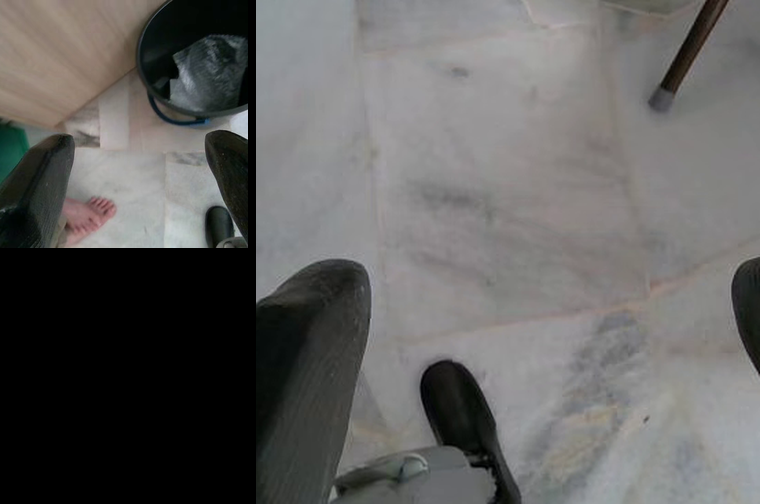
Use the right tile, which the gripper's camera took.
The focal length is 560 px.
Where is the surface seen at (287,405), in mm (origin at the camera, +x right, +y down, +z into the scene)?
(-25, 17, 62)

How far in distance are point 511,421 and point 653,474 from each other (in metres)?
0.18

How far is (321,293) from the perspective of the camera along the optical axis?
0.08 meters

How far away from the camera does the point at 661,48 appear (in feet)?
2.33

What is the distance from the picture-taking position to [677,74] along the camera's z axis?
669mm

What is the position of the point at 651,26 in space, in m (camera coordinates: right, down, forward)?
(0.181, -0.287, 0.714)

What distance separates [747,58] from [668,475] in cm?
51.8

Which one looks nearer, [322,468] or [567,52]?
[322,468]

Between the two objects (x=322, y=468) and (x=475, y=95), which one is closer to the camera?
(x=322, y=468)

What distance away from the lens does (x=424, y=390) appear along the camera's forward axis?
2.160 feet

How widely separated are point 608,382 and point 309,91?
0.53 m

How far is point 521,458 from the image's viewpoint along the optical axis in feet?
2.22

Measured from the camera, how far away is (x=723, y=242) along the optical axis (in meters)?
0.69

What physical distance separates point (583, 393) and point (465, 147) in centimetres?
33.5

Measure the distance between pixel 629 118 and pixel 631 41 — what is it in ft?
0.33

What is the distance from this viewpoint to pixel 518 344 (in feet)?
2.25

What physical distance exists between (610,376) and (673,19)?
1.489 ft

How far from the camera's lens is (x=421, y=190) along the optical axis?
702 mm

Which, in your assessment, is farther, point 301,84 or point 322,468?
point 301,84

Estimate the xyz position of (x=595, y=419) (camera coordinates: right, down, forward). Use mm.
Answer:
(103, 198, 676)

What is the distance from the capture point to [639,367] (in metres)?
0.68
